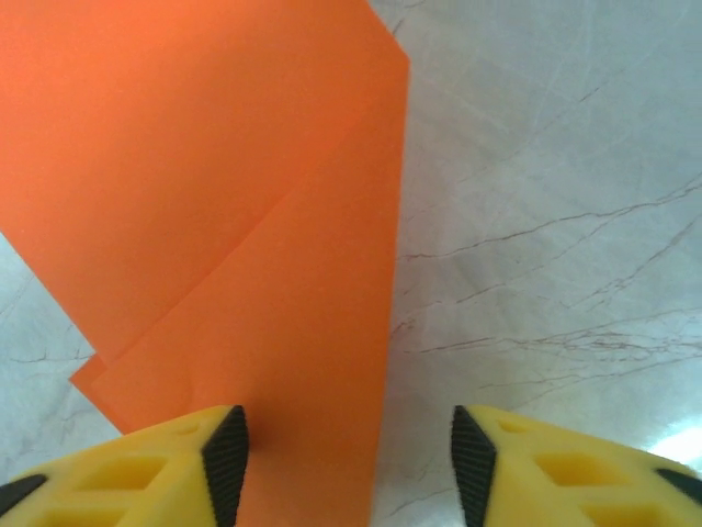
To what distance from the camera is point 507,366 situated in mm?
102

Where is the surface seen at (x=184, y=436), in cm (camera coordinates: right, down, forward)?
(-2.8, 3.0, 7.5)

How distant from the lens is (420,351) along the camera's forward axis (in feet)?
0.35

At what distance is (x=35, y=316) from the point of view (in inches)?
5.85

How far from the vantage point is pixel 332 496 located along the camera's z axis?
11.3 cm

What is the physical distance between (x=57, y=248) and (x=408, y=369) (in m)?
0.12

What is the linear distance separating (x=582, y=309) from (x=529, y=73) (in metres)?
0.06

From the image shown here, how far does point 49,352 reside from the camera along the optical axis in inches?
5.75

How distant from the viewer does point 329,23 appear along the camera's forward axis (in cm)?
11.2

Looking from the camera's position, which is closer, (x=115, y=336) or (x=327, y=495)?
(x=327, y=495)

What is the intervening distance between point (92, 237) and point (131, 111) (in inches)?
1.60

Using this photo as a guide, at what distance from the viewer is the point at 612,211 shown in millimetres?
96

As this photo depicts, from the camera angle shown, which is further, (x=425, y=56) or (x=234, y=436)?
(x=425, y=56)

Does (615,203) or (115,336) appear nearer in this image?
(615,203)

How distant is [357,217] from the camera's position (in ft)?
0.37

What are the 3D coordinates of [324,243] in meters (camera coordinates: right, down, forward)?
(-0.005, -0.006, 0.114)

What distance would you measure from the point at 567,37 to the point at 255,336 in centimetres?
10.7

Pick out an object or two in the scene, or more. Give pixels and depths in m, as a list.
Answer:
- table [547, 165]: 0.101 m
- sheet [219, 198]: 0.121 m
